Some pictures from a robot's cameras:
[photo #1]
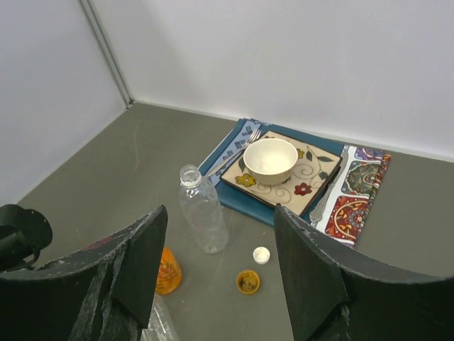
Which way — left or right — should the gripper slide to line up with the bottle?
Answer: left
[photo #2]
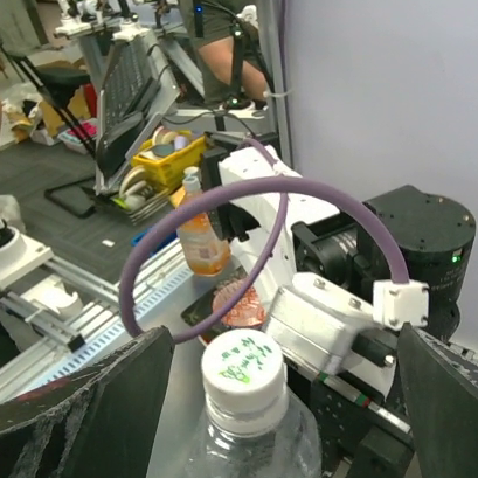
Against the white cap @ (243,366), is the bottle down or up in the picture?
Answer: down
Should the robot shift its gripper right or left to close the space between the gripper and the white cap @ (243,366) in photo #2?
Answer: left
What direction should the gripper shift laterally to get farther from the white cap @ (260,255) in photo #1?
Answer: left
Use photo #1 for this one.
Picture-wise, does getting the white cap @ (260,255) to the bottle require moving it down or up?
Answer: up
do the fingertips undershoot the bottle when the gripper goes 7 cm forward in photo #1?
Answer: yep
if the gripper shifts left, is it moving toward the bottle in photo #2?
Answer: yep
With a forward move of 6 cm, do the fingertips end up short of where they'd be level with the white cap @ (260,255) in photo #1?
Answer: yep
